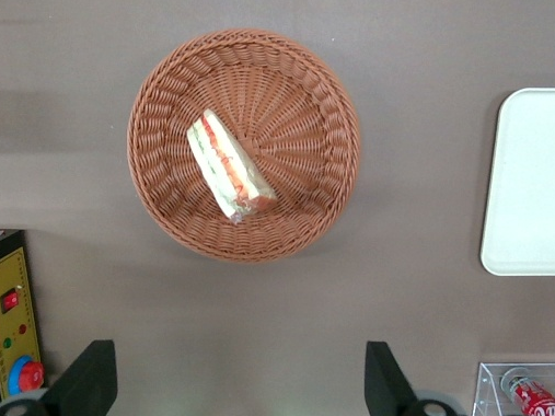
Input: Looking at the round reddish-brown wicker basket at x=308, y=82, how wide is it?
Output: Approx. 291 millimetres.
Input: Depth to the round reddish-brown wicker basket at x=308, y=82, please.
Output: Approx. 537 millimetres.
